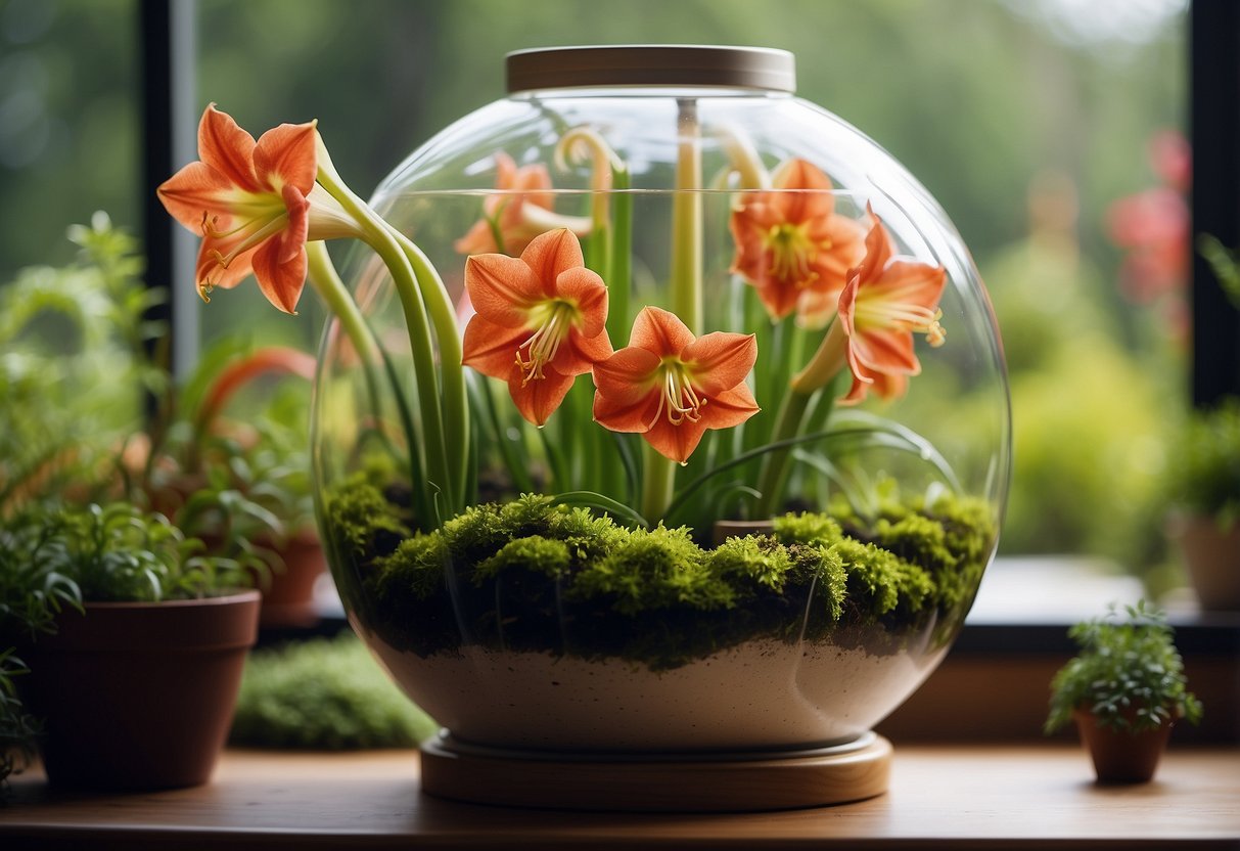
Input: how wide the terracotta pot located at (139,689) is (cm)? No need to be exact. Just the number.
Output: 13
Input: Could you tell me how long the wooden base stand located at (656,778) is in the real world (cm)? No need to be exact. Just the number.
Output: 23
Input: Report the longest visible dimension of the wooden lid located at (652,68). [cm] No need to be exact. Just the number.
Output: 14
